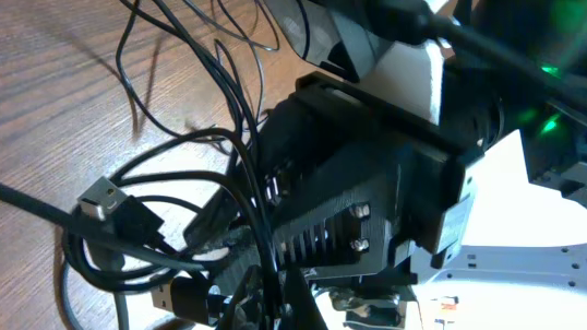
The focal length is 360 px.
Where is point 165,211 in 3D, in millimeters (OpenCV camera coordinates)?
(-108, 39, 294)

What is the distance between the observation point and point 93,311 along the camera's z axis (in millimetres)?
233

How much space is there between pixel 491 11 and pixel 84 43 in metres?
0.24

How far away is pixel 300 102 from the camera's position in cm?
16.5

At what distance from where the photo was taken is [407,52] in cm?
12.6

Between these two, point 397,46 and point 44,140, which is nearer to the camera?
point 397,46

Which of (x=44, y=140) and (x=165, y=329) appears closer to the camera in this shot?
(x=44, y=140)

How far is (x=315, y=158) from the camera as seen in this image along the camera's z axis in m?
0.16

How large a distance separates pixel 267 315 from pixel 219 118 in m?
0.32

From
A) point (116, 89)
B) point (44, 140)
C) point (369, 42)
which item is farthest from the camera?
point (116, 89)

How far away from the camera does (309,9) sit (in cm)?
12.1

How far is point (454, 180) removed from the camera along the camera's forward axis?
13.2 centimetres

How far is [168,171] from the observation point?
29.9cm

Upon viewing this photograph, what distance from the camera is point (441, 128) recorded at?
140 mm

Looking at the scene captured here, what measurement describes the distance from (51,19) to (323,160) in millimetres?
192

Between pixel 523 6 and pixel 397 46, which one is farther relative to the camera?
pixel 523 6

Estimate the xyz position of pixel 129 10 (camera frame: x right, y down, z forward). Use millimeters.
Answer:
(-126, -119, 265)

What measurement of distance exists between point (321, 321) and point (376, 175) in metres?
0.07

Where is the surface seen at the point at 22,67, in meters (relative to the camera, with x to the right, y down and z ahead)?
(-0.156, -0.056, 0.196)

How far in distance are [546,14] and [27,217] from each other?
10.82 inches

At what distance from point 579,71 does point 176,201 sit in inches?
11.13

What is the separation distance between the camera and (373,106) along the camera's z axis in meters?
0.15

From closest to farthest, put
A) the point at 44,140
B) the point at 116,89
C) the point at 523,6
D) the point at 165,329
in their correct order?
1. the point at 523,6
2. the point at 44,140
3. the point at 116,89
4. the point at 165,329
